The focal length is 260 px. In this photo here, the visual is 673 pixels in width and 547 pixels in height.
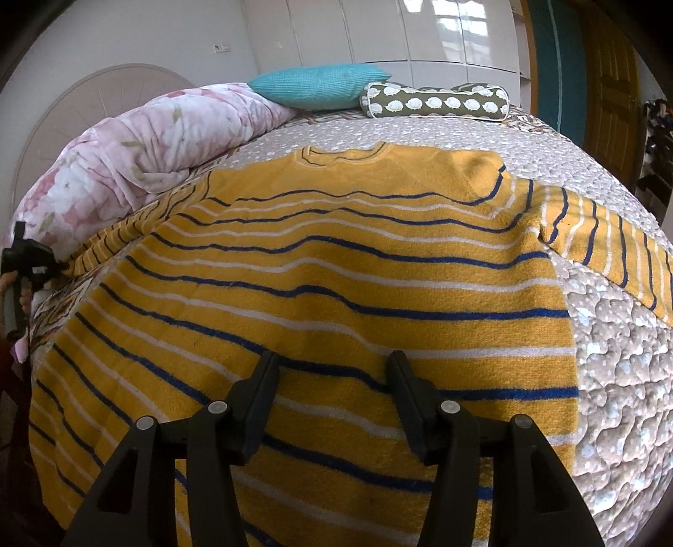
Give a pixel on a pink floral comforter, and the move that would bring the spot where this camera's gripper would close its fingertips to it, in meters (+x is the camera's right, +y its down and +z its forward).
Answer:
(160, 139), offset (-0.390, -0.372, 0.288)

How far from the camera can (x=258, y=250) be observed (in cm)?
19.9

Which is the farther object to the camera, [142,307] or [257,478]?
[142,307]

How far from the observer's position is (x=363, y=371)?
0.113m

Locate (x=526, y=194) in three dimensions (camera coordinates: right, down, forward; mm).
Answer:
(187, -90, 184)

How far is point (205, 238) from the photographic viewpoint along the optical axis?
9.26 inches

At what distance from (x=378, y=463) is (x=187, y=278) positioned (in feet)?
0.647

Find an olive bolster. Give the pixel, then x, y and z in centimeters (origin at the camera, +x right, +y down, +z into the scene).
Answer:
(433, 103), at (26.7, -48.1, 51.1)

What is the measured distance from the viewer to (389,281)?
5.79 inches

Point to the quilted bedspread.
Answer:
(610, 337)

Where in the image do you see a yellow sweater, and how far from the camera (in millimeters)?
(337,269), 161 millimeters

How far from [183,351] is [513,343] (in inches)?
7.30

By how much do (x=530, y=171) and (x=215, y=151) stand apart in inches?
28.03

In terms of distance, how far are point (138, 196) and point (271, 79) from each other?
50.6cm

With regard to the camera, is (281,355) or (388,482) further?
(281,355)

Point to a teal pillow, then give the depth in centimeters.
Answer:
(320, 86), 59.4 centimeters

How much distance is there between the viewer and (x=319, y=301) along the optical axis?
0.480 feet

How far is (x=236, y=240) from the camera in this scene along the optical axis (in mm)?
219

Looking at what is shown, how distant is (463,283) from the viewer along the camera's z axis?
0.134 meters

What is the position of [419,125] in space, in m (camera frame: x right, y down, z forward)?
(0.186, -0.343, 0.446)

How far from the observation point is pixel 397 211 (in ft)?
0.635

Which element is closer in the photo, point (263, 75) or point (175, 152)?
point (175, 152)
